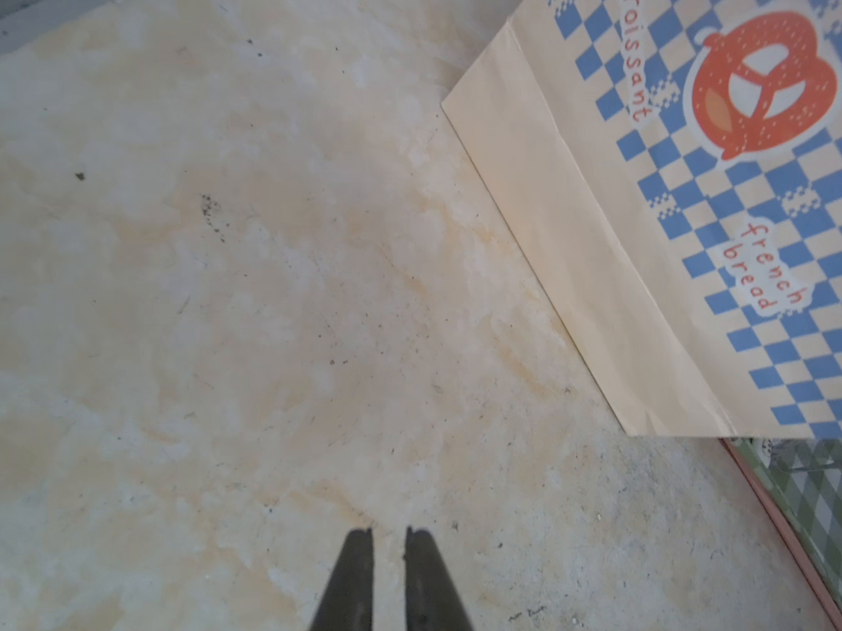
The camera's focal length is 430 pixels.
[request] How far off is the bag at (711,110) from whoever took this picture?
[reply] From the viewpoint of this photo, the bag is 7.3 in away.
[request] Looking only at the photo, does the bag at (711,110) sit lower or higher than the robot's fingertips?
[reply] The bag at (711,110) is higher in the photo.
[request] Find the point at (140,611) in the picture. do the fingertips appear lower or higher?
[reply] The fingertips are higher in the picture.
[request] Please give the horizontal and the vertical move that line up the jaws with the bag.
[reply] Centering the claw on the bag means moving it 5.7 in right and 2.9 in up.
